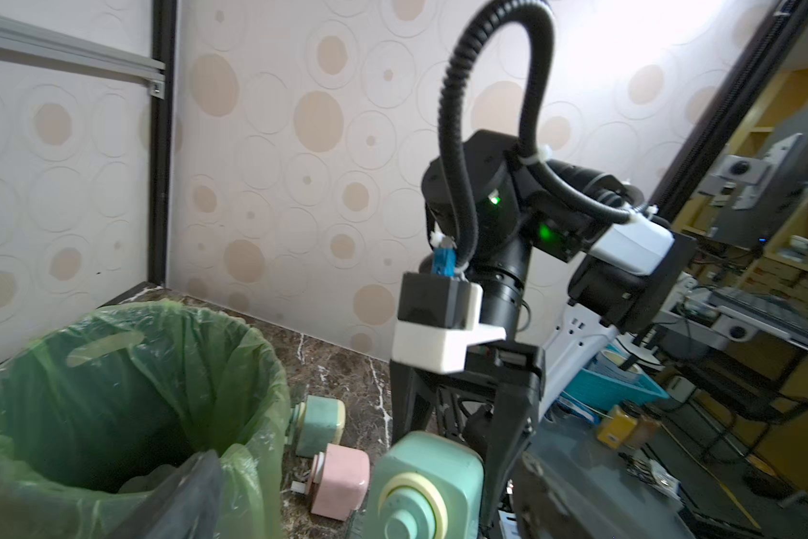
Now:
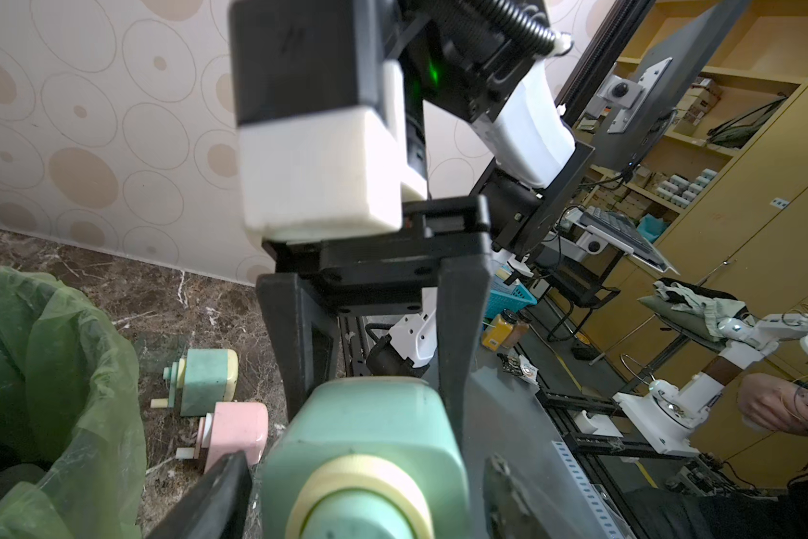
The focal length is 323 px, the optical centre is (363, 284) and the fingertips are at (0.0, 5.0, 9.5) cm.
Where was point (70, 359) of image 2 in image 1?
[247, 380]
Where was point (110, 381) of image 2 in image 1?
[281, 390]
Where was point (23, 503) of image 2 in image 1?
[239, 454]
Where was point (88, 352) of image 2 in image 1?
[263, 373]
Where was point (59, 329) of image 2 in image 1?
[246, 356]
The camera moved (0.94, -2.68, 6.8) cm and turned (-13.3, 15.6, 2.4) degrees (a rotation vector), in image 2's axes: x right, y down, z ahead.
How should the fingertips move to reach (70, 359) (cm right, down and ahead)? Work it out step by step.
In image 1: (247, 380)
Lens distortion: small
Corrected for the turn = (247, 380) rotated by (13.3, -15.6, -2.4) degrees = (146, 317)
Parallax in x = 146 − 70 = 76 px
Pixels from centre = 146 − 363 = -217 px
Depth = (focal length × move right − pixels from centre × move ahead) ÷ parallax = (323 × 0.94 − (-217) × 6.8) ÷ 76 = (303.62 − (-1475.6)) ÷ 76 = 1779.22 ÷ 76 = 23.4 cm
Right of the camera ≈ -21.3 cm
Down from the camera ≈ 5.1 cm
From the fingertips = (right, down, depth) − fingertips = (-21.3, 5.1, 23.4) − (0.0, 5.0, 9.5) = (-21.3, 0.1, 13.9) cm
Between the fingers? no
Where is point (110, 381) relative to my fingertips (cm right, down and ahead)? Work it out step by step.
In image 1: (281, 390)
Lens distortion: small
Corrected for the turn = (281, 390) rotated by (13.3, -15.6, -2.4) degrees = (188, 324)
Parallax in x = 188 − 110 = 78 px
Pixels from centre = 188 − 363 = -175 px
Depth = (focal length × move right − pixels from centre × move ahead) ÷ parallax = (323 × 0.94 − (-175) × 6.8) ÷ 78 = (303.62 − (-1190)) ÷ 78 = 1493.62 ÷ 78 = 19.1 cm
Right of the camera ≈ -15.0 cm
Down from the camera ≈ 5.4 cm
From the fingertips = (right, down, depth) − fingertips = (-15.0, 5.4, 19.1) − (0.0, 5.0, 9.5) = (-15.0, 0.4, 9.6) cm
Between the fingers? no
